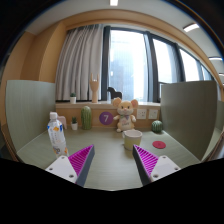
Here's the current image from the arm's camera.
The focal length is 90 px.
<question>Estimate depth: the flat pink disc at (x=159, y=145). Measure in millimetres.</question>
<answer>437</answer>
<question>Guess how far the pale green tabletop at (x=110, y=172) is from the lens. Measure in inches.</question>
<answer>10.7</answer>
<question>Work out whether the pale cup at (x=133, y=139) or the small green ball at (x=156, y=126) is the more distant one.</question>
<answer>small green ball</answer>
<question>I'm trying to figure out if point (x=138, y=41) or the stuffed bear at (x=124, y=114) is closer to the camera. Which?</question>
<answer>stuffed bear at (x=124, y=114)</answer>
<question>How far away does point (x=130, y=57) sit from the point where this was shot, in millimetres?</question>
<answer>1231</answer>
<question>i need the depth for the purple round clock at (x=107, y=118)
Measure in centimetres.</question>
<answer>73.7</answer>
